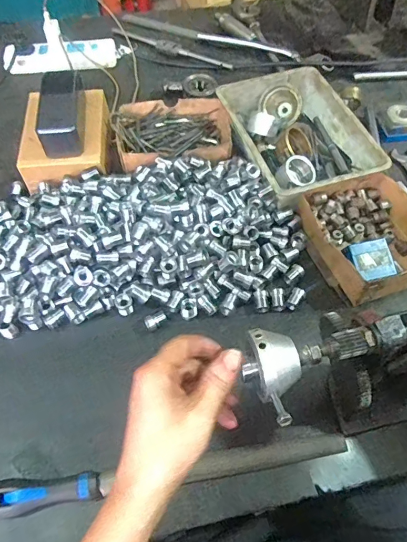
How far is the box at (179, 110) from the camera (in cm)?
65.8
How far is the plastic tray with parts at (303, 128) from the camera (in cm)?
63.4
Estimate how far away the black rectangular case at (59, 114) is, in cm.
60.5
